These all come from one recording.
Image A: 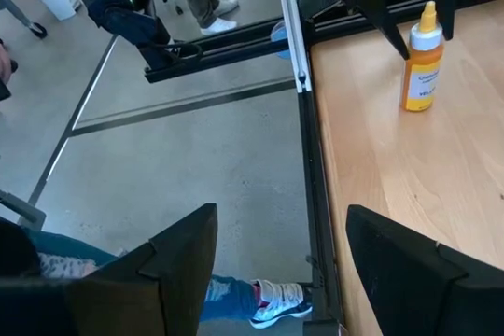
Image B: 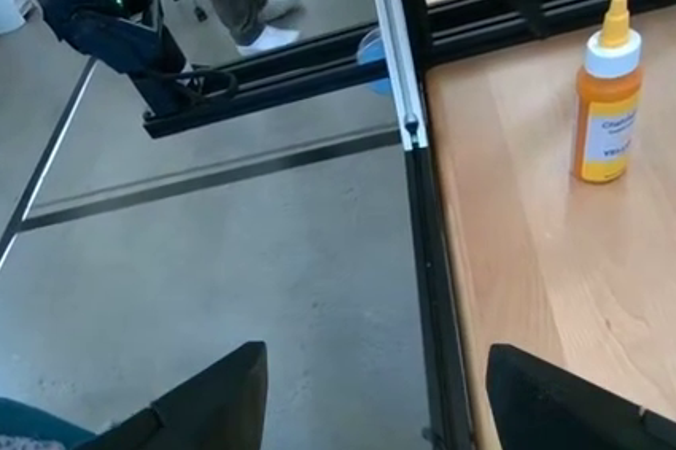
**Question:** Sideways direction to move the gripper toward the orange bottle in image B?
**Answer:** Right

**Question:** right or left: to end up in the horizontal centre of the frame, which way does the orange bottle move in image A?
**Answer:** Left

